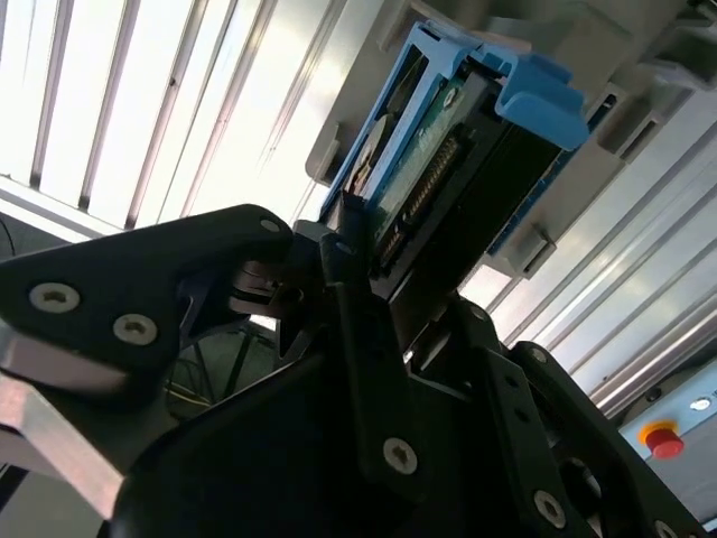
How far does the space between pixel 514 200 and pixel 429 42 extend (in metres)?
0.078

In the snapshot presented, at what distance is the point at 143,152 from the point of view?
0.349 m

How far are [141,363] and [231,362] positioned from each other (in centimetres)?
156.0

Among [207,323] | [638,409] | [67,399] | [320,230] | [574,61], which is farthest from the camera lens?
[638,409]

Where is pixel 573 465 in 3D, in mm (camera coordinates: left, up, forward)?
(-48, -44, 97)

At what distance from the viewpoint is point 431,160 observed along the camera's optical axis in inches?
4.48

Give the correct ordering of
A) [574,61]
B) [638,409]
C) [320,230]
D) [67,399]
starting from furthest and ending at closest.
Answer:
1. [638,409]
2. [574,61]
3. [320,230]
4. [67,399]

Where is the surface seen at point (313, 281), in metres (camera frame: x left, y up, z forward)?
(0.011, -0.004, 0.113)

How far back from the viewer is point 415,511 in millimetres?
65

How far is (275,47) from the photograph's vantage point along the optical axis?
30.6cm

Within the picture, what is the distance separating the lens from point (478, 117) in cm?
10.3

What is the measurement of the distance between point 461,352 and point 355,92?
0.819 ft

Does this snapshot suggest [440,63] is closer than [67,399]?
No

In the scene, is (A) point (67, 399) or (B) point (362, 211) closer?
(A) point (67, 399)

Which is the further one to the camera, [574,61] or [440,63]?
[574,61]

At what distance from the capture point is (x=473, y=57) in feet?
0.383

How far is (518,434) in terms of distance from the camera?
0.260 feet

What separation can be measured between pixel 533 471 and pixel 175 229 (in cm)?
8.2

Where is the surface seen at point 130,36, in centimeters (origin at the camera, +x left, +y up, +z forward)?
(15.7, 16.0, 30.5)

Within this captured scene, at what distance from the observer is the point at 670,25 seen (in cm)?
28.3

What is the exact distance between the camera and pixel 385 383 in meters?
0.077

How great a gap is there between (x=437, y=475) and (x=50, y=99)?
0.387m

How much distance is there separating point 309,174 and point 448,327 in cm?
24.6
